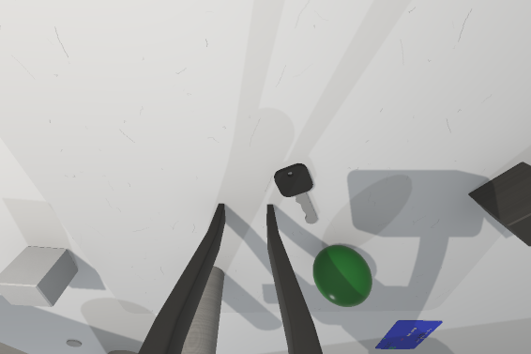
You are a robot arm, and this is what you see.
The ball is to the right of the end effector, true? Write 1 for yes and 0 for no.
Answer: 1
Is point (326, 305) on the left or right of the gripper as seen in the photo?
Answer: right
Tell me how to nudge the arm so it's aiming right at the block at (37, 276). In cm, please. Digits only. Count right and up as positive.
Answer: [-16.0, -4.8]
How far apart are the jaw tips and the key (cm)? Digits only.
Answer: 4.3
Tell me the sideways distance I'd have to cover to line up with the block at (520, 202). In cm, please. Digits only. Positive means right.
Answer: 16.5
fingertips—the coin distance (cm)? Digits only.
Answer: 34.3
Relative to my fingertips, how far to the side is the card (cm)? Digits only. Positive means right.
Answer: 20.2
